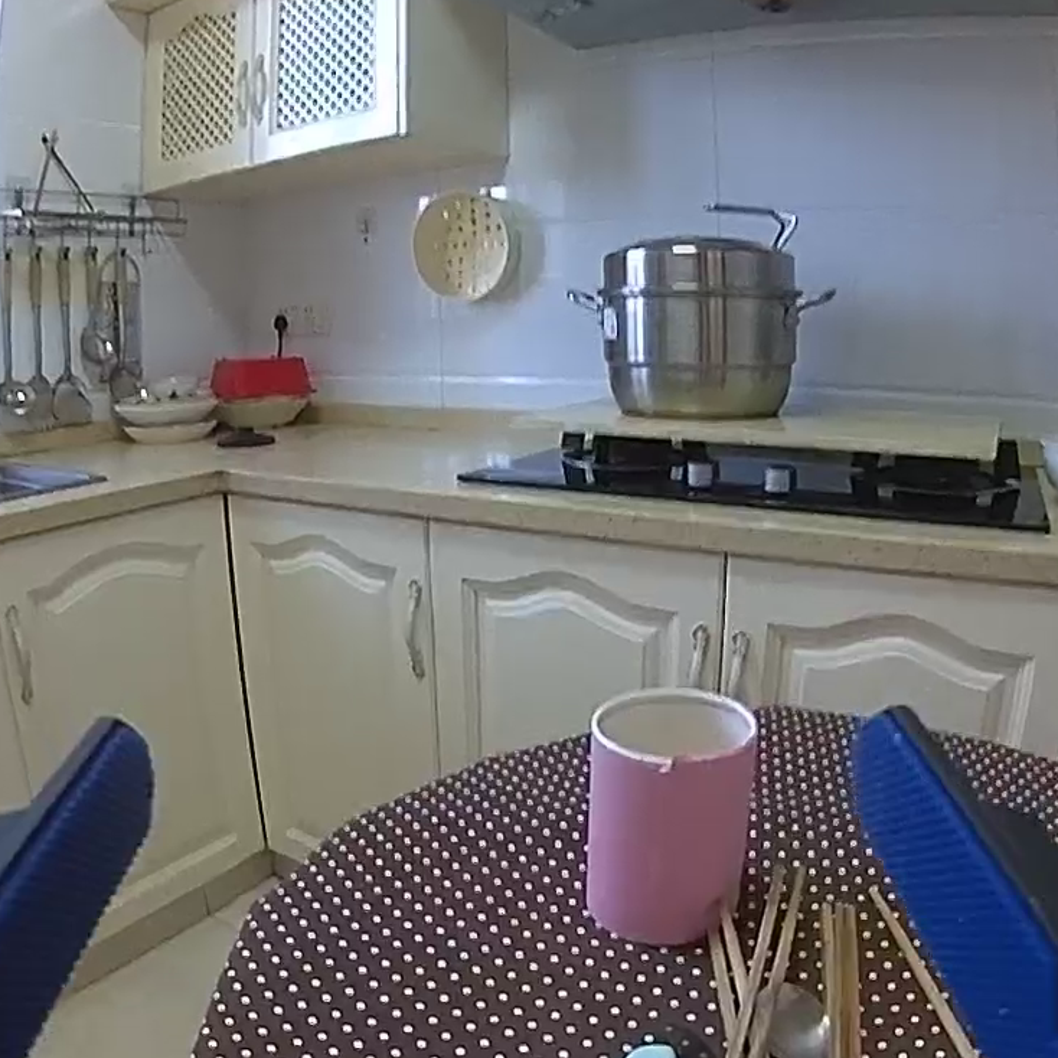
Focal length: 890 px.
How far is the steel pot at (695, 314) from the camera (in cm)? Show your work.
Actual size ≈ 30.5 cm
Edges: (607, 374), (794, 284)
Size in the image = √((794 − 607)² + (374 − 284)²) = 208 px
Distance from the camera = focal length × actual size ÷ size in the image = 890 × 30.5 ÷ 208 = 130.5 cm
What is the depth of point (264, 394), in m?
2.000
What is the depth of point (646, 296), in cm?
122.8
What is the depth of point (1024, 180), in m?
1.229
